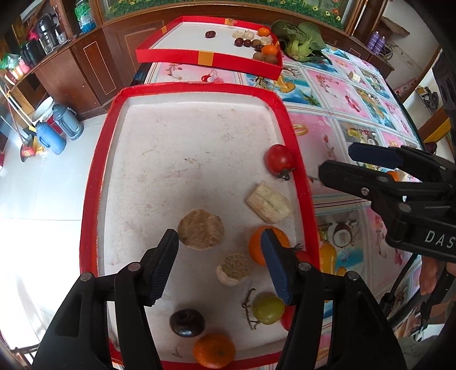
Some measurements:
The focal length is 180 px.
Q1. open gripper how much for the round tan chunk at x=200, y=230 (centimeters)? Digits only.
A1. 3.3

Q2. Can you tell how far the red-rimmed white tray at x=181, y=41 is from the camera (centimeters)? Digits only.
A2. 27.7

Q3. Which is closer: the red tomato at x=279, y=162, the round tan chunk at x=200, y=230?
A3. round tan chunk

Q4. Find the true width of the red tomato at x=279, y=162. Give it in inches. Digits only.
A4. 1.3

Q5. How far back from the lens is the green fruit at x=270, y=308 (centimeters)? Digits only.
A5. 11.7

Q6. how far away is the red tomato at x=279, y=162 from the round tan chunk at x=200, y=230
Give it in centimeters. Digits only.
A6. 10.0

